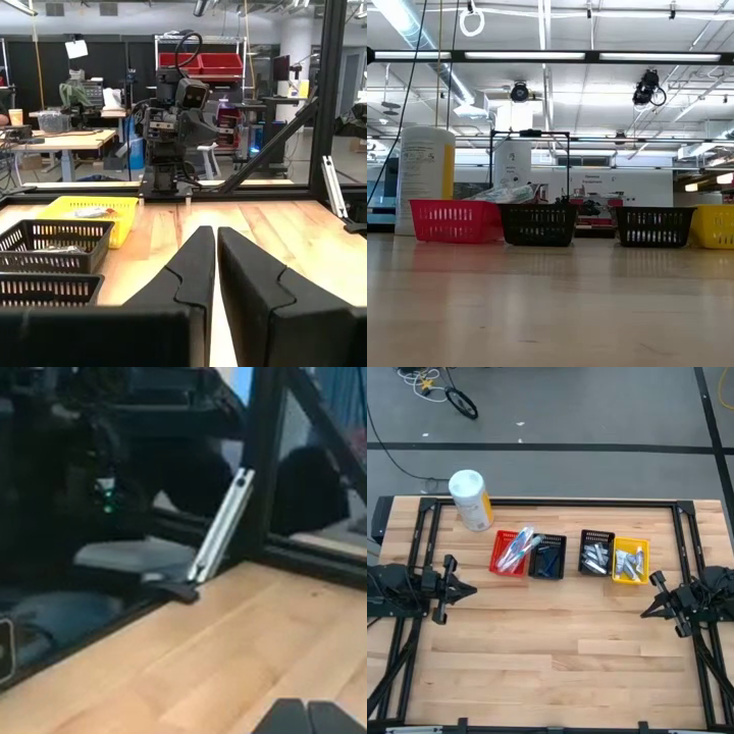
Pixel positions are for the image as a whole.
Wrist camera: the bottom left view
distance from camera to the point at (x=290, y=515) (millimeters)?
837 millimeters

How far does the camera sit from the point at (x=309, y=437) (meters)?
0.81 meters

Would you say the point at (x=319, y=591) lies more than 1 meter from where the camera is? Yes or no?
No

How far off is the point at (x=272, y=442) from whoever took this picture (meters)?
0.78 meters

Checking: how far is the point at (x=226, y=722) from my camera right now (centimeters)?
45 centimeters

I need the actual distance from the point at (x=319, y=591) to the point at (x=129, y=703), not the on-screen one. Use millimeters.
333 millimeters

